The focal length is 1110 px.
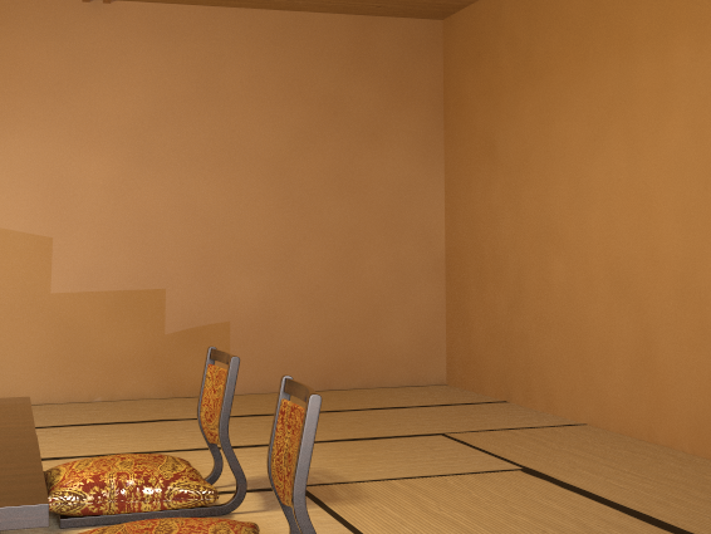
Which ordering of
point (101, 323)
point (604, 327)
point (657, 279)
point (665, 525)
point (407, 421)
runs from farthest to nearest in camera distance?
1. point (101, 323)
2. point (407, 421)
3. point (604, 327)
4. point (657, 279)
5. point (665, 525)

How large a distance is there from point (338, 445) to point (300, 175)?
2.56 meters

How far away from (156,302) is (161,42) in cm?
165

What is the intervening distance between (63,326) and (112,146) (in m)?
1.15

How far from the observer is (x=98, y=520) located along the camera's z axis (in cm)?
372

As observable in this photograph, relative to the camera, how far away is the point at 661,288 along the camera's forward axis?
5.11m

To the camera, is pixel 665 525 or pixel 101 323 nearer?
pixel 665 525

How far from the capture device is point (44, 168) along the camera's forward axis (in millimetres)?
6843

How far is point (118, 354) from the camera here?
6.98 m

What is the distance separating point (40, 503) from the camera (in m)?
2.44

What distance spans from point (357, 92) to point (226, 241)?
1337 millimetres

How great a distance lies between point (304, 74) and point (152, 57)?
99 centimetres

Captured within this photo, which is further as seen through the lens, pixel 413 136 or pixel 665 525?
pixel 413 136

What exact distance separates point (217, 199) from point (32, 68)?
54.5 inches

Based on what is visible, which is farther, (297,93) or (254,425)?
(297,93)

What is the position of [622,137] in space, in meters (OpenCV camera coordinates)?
(1.30, -0.63, 5.41)

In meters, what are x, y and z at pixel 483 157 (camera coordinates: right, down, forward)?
(0.80, -0.69, 7.01)

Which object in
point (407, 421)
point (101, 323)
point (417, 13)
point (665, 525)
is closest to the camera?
point (665, 525)

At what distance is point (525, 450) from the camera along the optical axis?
5046mm

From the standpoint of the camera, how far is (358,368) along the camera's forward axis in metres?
7.45

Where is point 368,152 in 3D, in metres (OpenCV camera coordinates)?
(0.09, -0.77, 7.46)

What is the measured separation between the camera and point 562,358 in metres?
6.04

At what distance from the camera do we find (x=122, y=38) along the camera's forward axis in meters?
6.98
